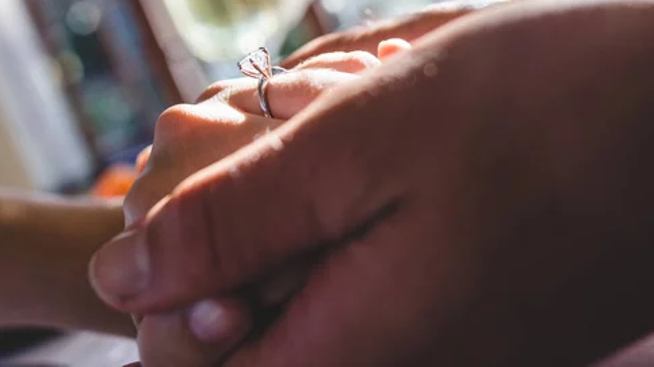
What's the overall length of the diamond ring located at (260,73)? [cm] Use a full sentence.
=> A ruler laid along the diamond ring located at (260,73) would read about 2.5 cm.
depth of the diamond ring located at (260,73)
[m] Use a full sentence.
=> Looking through the camera, the diamond ring located at (260,73) is about 0.423 m away.
